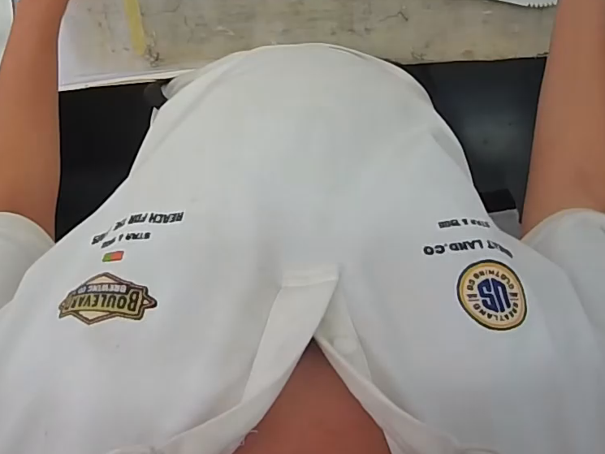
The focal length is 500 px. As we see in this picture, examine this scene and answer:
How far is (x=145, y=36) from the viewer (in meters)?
0.528

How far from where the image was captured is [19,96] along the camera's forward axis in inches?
14.78

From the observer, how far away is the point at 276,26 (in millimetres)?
541

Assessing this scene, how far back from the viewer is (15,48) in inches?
14.70

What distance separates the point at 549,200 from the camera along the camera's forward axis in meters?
0.392

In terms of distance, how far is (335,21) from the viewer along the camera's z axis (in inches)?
21.29

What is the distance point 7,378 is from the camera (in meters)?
0.202

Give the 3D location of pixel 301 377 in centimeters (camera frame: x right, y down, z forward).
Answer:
(0.2, 6.7, 21.6)

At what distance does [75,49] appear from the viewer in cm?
52.6

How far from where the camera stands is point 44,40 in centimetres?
38.0
